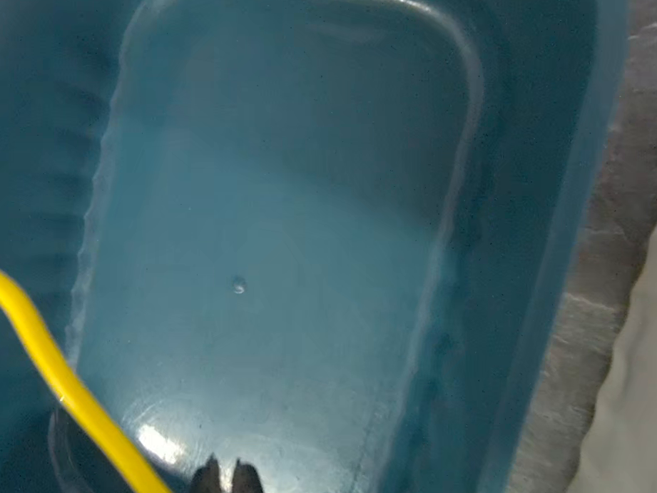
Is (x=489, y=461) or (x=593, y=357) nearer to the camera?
(x=489, y=461)

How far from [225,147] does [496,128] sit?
3.65 inches

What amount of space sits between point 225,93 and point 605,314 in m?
0.144

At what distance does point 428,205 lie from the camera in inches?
6.91

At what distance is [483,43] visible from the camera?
0.541ft

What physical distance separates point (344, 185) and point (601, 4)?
3.31 inches

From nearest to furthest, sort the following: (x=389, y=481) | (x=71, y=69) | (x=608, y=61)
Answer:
(x=608, y=61) < (x=71, y=69) < (x=389, y=481)

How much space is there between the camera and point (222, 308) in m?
0.185

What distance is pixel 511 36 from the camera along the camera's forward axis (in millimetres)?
158

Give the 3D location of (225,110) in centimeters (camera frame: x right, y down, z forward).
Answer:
(-4.1, -4.9, 18.0)

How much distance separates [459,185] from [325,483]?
11.1 centimetres

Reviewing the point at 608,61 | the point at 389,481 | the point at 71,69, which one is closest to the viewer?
the point at 608,61

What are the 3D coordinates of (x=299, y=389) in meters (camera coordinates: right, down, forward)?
(-0.013, 0.050, 0.185)

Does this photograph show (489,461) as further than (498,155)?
No

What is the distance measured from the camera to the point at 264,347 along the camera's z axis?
0.185m

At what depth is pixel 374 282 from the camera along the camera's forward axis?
17.9cm

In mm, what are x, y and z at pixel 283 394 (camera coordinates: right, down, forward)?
(-19, 52, 185)

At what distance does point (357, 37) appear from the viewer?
0.172m

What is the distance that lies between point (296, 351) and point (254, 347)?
16 mm

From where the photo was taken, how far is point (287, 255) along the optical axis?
0.595 ft

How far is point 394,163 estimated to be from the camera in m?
0.176

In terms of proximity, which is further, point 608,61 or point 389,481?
point 389,481

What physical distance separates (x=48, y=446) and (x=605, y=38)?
22.7 cm
